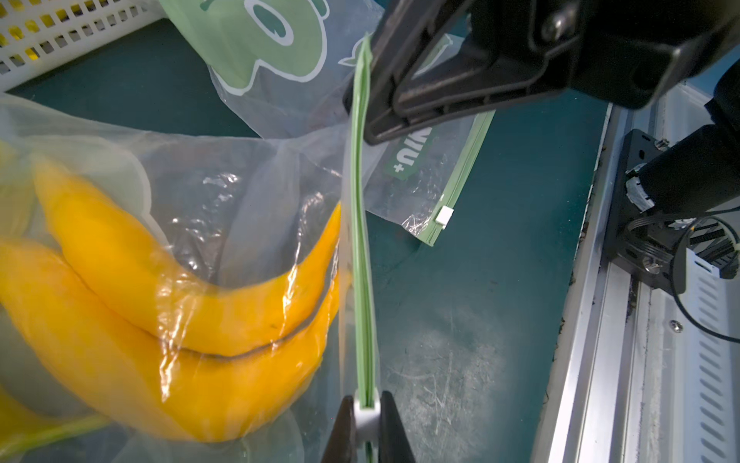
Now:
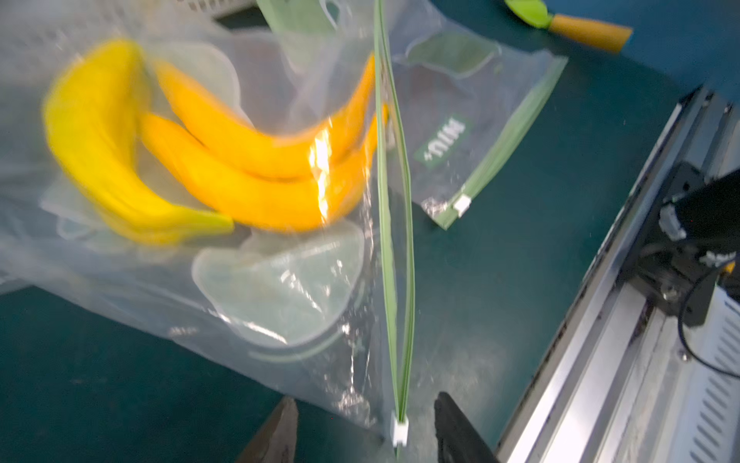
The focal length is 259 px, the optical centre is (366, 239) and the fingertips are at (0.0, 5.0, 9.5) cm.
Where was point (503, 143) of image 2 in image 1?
[473, 141]
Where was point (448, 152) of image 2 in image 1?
[418, 159]
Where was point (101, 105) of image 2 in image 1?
out of view
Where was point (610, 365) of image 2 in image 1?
[614, 352]
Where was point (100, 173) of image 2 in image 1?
out of view
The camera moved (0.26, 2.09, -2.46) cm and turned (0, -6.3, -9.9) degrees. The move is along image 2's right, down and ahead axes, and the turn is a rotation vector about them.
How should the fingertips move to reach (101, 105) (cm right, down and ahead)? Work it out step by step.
Same point in image 1: out of view, so can't triangulate
Depth ≈ 15.2 cm
Right of the camera ≈ -15.6 cm
Down from the camera ≈ -7.4 cm
Offset = (right, down, depth) - fingertips = (-15.6, -7.4, 15.2) - (0.0, 5.0, 9.5) = (-15.6, -12.4, 5.7) cm
Would closing now pinch that exact spot? no
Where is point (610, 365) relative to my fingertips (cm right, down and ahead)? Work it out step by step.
Same point in image 1: (614, 352)
Lens distortion: small
With the camera's turn undone = (614, 352) rotated by (0, 6.3, 9.9) degrees = (648, 414)
Disparity in y = 414 - 365 = 49 px
Pixels from centre = 414 - 239 = 175 px
Depth = (focal length * move down - pixels from centre * move ahead) / disparity = (259 * 2.09 - 175 * (-2.46)) / 49 = (541.31 - (-430.5)) / 49 = 971.81 / 49 = 19.8 cm
Right of the camera ≈ 18.7 cm
Down from the camera ≈ 9.0 cm
Offset = (right, down, depth) - fingertips = (18.7, 9.0, 19.8) - (0.0, 5.0, 9.5) = (18.7, 4.0, 10.3) cm
Would closing now pinch that exact spot? no
